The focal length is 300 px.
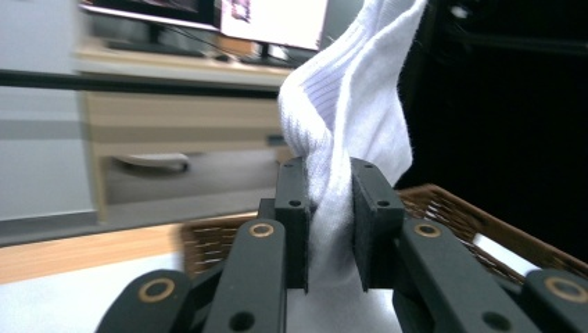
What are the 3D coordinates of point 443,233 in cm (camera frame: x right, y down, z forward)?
(3.4, 1.5, 6.9)

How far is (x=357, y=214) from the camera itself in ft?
0.295

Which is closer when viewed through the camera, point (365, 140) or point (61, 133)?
point (365, 140)

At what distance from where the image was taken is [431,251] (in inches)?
2.49

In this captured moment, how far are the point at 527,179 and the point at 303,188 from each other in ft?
4.585

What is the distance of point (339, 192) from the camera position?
93mm

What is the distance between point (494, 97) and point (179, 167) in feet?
5.803

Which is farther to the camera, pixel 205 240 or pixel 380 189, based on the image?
pixel 205 240

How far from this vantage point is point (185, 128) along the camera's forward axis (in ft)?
4.644

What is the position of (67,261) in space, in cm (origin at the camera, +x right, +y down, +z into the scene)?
(-28.7, 12.0, 37.7)

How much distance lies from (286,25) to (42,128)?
1.326 metres

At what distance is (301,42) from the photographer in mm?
1891

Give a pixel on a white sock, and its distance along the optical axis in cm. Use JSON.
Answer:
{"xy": [350, 104], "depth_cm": 10.6}

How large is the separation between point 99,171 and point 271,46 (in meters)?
1.164

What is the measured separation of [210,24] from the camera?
160.9 centimetres

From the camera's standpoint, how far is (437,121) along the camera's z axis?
1.484 metres

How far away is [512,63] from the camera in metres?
1.172

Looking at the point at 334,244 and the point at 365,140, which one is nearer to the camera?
the point at 334,244
